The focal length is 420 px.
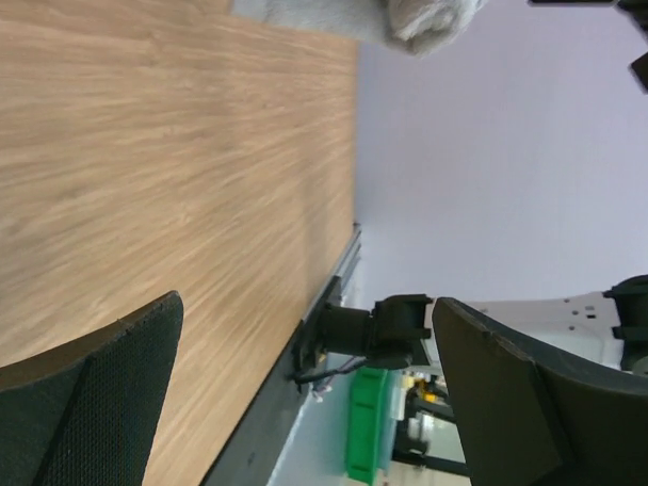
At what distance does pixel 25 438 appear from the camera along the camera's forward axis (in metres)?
0.066

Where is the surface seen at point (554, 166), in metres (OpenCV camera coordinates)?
(0.383, -0.127, 0.695)

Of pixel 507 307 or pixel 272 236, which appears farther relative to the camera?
pixel 507 307

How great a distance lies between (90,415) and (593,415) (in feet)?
0.308

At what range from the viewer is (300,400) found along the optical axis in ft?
1.662

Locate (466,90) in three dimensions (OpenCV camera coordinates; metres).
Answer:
(0.233, -0.251, 0.689)

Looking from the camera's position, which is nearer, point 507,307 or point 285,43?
point 285,43

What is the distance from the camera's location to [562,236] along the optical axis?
0.727m

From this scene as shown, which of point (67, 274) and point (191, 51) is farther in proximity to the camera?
point (191, 51)

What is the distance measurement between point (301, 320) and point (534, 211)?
0.479m

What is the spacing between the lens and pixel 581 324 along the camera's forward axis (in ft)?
1.374

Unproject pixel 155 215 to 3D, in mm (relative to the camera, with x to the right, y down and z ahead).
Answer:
(-89, -14, 219)

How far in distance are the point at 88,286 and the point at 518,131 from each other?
0.695 meters

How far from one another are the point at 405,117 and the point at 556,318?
42.8cm

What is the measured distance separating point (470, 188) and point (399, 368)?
0.383 m

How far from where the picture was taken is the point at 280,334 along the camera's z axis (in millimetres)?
429

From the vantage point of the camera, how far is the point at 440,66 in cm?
68.6

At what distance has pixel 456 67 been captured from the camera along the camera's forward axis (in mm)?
681

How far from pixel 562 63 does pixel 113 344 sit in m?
0.750

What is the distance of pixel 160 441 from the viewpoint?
238mm

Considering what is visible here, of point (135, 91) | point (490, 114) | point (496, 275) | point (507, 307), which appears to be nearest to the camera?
point (135, 91)

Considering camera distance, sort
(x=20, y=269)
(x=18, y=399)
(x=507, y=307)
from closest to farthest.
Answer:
(x=18, y=399), (x=20, y=269), (x=507, y=307)

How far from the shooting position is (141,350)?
11.1cm
